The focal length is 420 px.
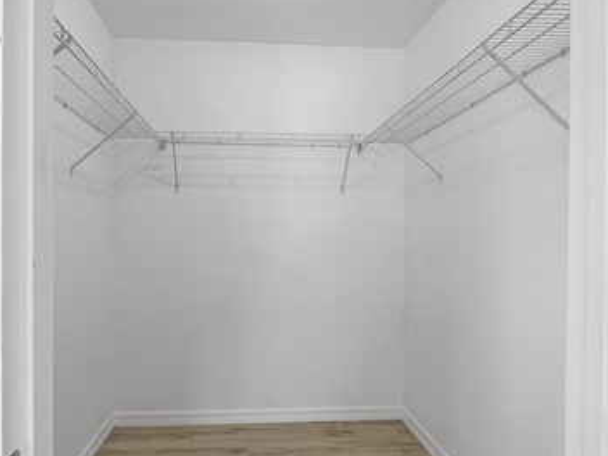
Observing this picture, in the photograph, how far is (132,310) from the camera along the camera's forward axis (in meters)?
2.54

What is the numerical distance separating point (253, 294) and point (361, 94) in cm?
145

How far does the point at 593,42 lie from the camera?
538 mm

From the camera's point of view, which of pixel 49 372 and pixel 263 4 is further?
pixel 263 4

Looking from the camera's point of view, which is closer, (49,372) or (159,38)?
(49,372)

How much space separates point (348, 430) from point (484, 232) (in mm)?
1454

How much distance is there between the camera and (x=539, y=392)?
4.94 ft

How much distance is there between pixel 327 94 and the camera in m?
2.73

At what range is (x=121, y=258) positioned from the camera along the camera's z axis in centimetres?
255

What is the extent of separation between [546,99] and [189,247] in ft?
6.47

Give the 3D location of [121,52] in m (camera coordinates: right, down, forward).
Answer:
(-1.11, -1.05, 2.56)

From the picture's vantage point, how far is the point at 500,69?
175 centimetres

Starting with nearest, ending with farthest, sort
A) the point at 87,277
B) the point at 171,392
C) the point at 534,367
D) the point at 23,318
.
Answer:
1. the point at 23,318
2. the point at 534,367
3. the point at 87,277
4. the point at 171,392

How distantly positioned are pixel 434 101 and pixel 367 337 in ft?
4.79

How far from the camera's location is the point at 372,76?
2781mm

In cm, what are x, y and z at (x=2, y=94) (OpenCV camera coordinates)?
(-29, -13, 40)

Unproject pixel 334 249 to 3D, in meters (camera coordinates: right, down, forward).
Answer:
(0.18, 0.15, 2.72)

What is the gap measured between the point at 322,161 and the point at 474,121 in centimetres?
98

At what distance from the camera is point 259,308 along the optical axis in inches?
104

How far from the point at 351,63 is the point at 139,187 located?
1.54 metres

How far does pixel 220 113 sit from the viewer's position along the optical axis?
8.64 ft

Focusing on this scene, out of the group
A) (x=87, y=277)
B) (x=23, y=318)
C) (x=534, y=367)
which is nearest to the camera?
(x=23, y=318)

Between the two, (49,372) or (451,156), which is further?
(451,156)
